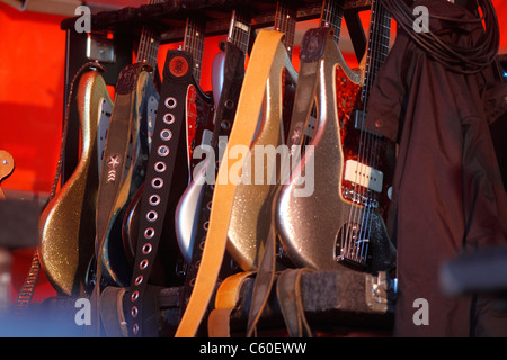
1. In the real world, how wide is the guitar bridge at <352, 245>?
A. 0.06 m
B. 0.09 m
B. 0.09 m
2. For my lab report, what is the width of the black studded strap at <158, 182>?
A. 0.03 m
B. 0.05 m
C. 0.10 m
B. 0.05 m
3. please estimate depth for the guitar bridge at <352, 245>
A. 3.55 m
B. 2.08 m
B. 2.08 m
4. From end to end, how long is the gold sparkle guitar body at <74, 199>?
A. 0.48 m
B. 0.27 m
A. 0.48 m
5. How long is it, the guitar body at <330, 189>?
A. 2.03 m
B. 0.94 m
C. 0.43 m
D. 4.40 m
C. 0.43 m
